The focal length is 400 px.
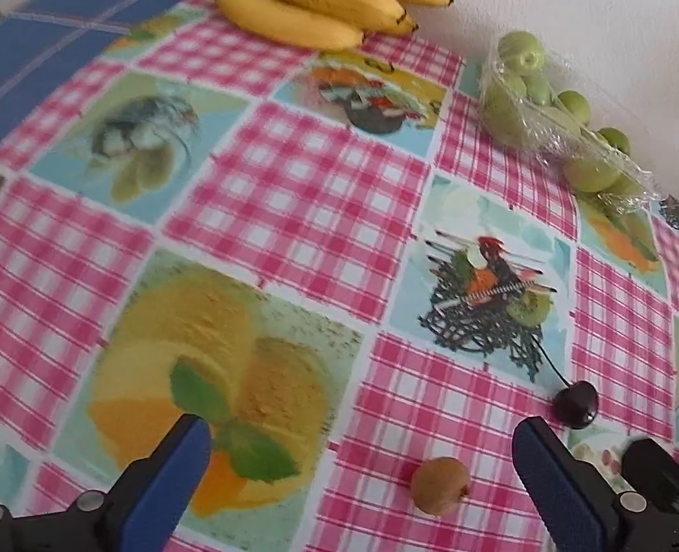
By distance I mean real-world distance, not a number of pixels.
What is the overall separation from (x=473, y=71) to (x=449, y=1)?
3.03 inches

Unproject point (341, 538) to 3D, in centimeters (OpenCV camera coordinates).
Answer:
(0.0, 10.9, 14.0)

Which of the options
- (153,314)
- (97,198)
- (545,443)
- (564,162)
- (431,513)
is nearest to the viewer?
(545,443)

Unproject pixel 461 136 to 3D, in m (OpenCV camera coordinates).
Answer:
(0.090, -0.106, 0.276)

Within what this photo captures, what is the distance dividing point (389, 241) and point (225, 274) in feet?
0.293

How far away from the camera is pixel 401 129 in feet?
0.859

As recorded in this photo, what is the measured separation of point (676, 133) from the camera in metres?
0.303

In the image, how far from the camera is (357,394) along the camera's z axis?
17.3 cm

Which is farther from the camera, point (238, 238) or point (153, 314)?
point (238, 238)

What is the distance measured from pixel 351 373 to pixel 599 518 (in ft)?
0.426

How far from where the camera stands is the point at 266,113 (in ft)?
0.798

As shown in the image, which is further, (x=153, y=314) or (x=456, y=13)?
(x=456, y=13)

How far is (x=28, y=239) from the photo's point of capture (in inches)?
6.69

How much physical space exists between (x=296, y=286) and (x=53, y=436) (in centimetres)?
13.8

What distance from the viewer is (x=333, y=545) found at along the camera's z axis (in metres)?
0.137

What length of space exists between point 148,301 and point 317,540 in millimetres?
131

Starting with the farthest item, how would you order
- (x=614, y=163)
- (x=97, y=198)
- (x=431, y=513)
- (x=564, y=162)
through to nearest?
(x=564, y=162) → (x=614, y=163) → (x=97, y=198) → (x=431, y=513)

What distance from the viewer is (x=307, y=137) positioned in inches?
9.43

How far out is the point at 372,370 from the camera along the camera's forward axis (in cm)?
17.9

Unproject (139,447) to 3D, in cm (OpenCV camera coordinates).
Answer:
(-8.5, 7.0, 14.1)

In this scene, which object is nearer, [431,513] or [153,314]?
[431,513]

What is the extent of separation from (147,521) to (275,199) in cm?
17.5

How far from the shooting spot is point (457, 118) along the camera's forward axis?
0.292m
